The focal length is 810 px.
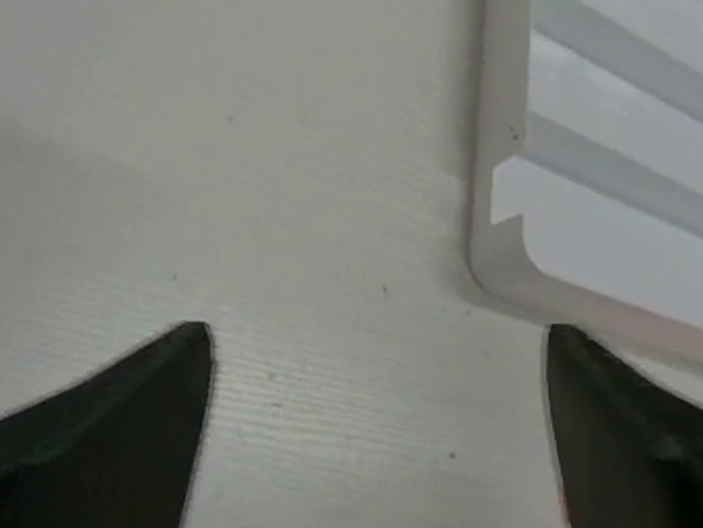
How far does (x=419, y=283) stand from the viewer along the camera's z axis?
34.5cm

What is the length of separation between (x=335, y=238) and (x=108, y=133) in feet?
0.311

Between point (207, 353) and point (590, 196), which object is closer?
point (207, 353)

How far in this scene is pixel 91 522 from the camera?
95mm

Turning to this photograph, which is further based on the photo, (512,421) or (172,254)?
(512,421)

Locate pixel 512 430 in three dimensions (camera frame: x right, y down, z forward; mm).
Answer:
(71, 73, 351)

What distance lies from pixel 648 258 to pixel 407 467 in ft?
0.633

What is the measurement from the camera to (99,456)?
0.097 m

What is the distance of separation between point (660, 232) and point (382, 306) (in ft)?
0.632

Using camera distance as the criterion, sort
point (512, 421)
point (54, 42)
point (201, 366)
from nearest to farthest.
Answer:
1. point (201, 366)
2. point (54, 42)
3. point (512, 421)

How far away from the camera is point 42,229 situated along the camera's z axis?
0.893 feet

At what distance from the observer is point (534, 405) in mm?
361

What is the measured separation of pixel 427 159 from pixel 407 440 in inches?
4.95

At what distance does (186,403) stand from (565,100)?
1.114ft

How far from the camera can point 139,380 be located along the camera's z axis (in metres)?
0.113

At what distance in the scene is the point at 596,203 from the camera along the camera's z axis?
0.414 m

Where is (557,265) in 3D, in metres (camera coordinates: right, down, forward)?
(0.101, 0.000, 0.388)

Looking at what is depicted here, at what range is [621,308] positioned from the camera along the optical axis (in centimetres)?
36.1

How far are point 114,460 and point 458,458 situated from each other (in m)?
0.249

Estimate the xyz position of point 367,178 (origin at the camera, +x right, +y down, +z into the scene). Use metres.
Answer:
(0.008, -0.037, 0.345)

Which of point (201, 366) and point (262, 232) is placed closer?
point (201, 366)

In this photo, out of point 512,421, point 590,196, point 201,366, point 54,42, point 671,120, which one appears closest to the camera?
point 201,366

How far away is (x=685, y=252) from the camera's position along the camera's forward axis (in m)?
0.442
